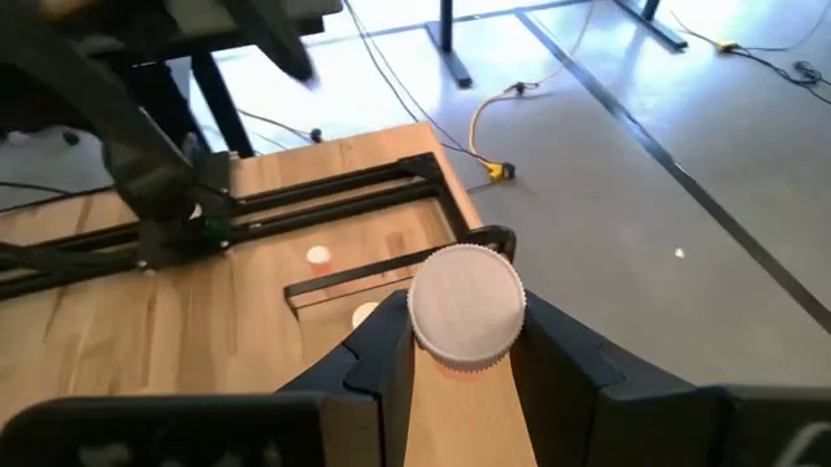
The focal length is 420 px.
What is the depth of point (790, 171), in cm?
184.8
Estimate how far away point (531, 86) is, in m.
2.313
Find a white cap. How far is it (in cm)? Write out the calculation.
Position in the image: (465, 297)
Edge pixels: (433, 355), (499, 256)
Span in the image = √((499 − 433)² + (355 − 256)²) = 119 px
Real span ≈ 2.6 cm
Distance from the camera = focal length × real span ÷ span in the image = 420 × 2.6 ÷ 119 = 9.2 cm
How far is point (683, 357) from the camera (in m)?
1.342
